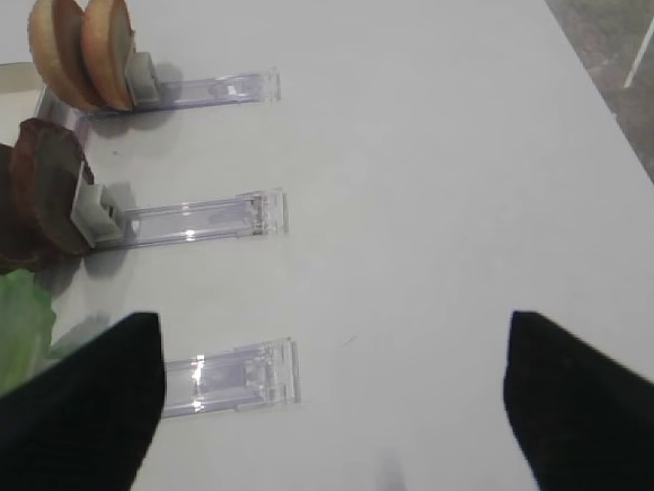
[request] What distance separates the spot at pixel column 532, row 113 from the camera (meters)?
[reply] around 0.446 metres
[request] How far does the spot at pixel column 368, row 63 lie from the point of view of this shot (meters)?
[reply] around 0.494 metres
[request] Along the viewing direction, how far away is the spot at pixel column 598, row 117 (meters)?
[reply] around 0.440 metres
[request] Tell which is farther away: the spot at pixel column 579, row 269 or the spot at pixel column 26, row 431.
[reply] the spot at pixel column 579, row 269
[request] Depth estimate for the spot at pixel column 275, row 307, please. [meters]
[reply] around 0.346 metres
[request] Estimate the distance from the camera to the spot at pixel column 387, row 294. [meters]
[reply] around 0.348 metres
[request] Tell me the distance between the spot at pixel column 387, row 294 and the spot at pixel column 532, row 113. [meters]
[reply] around 0.214 metres
